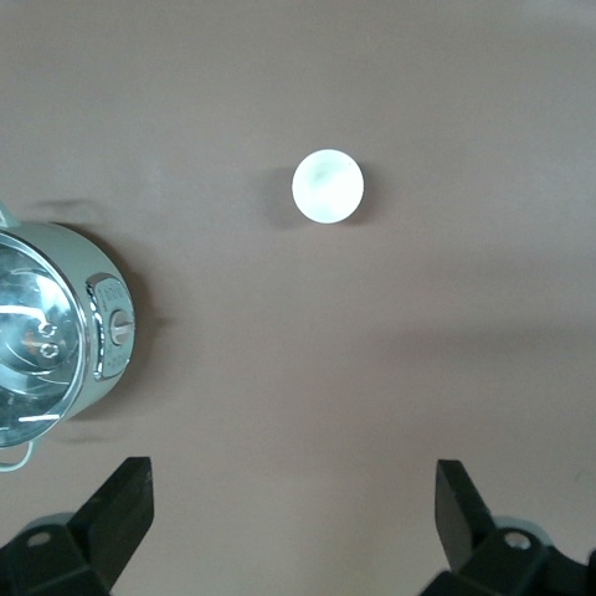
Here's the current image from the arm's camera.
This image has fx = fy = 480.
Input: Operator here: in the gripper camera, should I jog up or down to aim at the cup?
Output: Up.
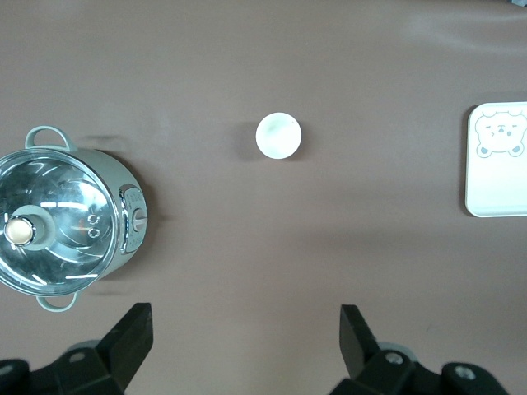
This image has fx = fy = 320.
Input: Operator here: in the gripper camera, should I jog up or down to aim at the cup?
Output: Up.
